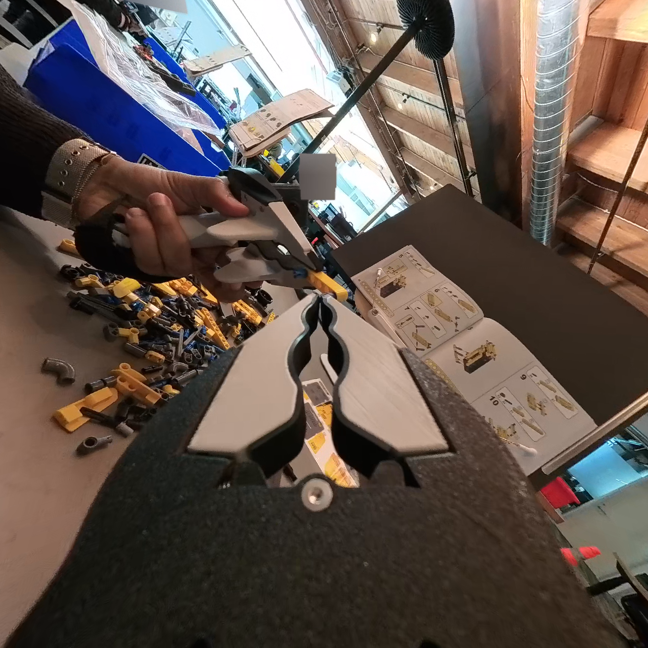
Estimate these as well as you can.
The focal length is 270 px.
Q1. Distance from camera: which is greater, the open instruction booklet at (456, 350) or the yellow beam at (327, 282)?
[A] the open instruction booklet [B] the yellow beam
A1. A

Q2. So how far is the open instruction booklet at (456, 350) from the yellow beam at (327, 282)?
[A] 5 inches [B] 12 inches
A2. B

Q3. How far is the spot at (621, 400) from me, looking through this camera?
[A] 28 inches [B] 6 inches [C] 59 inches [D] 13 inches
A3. D

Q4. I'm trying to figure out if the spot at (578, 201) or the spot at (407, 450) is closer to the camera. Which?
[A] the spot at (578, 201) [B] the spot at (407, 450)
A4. B

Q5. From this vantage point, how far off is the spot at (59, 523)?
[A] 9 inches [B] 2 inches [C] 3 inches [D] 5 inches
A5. D

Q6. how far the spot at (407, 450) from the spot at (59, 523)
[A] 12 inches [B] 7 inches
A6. B

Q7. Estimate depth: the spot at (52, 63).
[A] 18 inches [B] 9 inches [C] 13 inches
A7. C

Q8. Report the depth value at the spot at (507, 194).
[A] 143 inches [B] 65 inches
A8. A

